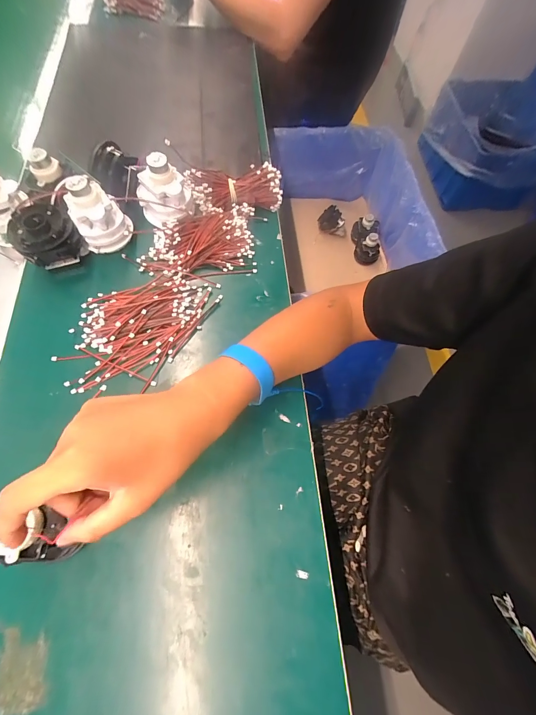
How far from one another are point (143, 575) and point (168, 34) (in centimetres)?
102.4

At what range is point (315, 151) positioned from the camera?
2.913ft

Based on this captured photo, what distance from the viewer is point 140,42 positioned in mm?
652

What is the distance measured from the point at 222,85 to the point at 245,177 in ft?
1.111

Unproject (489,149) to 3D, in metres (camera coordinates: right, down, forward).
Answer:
(0.934, -0.875, 1.264)

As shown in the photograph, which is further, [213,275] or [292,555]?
[213,275]

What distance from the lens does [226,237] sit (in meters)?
0.405

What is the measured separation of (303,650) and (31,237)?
19.98 inches

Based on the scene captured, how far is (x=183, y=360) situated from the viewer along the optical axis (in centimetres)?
35.8

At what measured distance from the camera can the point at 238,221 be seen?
1.370 ft

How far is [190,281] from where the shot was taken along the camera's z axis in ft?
1.307

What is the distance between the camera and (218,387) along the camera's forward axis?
0.244 meters

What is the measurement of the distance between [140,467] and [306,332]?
19.9cm

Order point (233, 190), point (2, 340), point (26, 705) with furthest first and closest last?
point (233, 190) → point (2, 340) → point (26, 705)

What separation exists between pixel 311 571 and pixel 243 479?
105 millimetres

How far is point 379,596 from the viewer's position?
349 mm

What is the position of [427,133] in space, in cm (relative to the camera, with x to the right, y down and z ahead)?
(81.5, -114.7, 153.5)

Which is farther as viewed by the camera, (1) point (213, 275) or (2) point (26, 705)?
(1) point (213, 275)

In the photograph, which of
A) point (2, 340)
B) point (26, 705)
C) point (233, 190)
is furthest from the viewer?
point (233, 190)

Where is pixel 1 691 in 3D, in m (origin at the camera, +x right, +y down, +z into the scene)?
(-0.217, 0.272, 0.244)

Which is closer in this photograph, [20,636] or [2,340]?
[20,636]

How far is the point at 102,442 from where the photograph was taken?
0.612 feet

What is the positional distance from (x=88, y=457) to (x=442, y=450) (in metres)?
0.310
